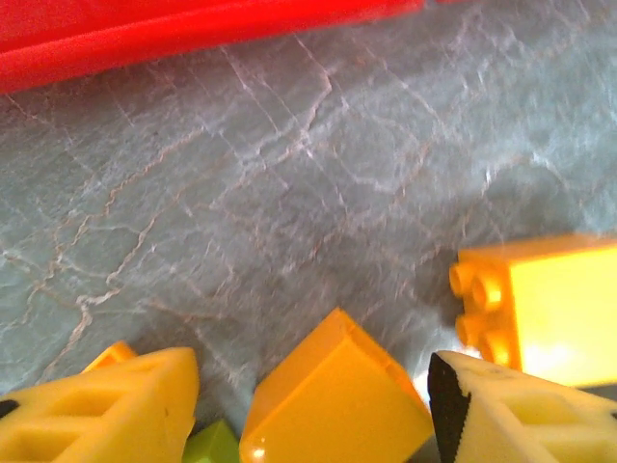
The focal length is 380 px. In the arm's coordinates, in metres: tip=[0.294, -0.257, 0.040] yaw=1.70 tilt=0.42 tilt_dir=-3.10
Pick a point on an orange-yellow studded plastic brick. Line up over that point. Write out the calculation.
Orange-yellow studded plastic brick: at (339, 402)
Where the gripper would land: (308, 372)
Error right in the picture ≈ 0.007 m
Error up in the picture ≈ -0.006 m
Picture right, in the arm's axes = (cos(yaw), sin(yaw)) = (cos(1.70), sin(1.70)) = (-0.129, 0.992)
Picture up, in the arm's axes = (-sin(yaw), cos(yaw)) = (-0.992, -0.129)
Move = error right · picture right + error up · picture up = 0.007 · (-0.129, 0.992) + (-0.006) · (-0.992, -0.129) = (0.005, 0.008) m
Target = tip + move = (0.294, -0.257) + (0.005, 0.008) = (0.299, -0.249) m
Length of the move = √(0.005² + 0.008²) = 0.009 m
Lined up before the move (within 0.02 m)? 0.009 < 0.02, so yes
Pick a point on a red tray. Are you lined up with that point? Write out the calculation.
Red tray: at (54, 40)
Where the gripper would land: (308, 372)
Error right in the picture ≈ -0.054 m
Error up in the picture ≈ 0.079 m
Picture right, in the arm's axes = (cos(yaw), sin(yaw)) = (cos(1.70), sin(1.70)) = (-0.129, 0.992)
Picture up, in the arm's axes = (-sin(yaw), cos(yaw)) = (-0.992, -0.129)
Move = error right · picture right + error up · picture up = -0.054 · (-0.129, 0.992) + 0.079 · (-0.992, -0.129) = (-0.071, -0.064) m
Target = tip + move = (0.294, -0.257) + (-0.071, -0.064) = (0.223, -0.321) m
Length of the move = √((-0.071)² + (-0.064)²) = 0.096 m
Lined up (within 0.02 m)? 0.096 ≥ 0.02, so no
